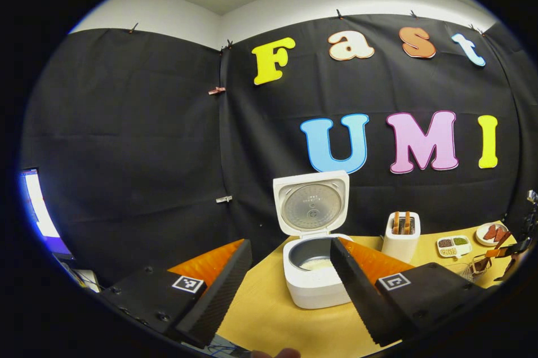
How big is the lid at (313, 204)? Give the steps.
Physical size ≈ 23.9 cm
Opposite edges: (276, 209), (348, 200)
Size in the image = √((348 − 276)² + (209 − 200)²) = 73 px
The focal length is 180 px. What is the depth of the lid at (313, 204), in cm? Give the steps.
Distance = focal length × physical size / size in the image = 180 × 23.9 / 73 = 58.9 cm
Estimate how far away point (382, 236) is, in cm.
70.7
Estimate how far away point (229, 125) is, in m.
1.045
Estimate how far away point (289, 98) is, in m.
0.910
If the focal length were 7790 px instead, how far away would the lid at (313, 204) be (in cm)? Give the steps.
Distance = focal length × physical size / size in the image = 7790 × 23.9 / 73 = 2550.4 cm
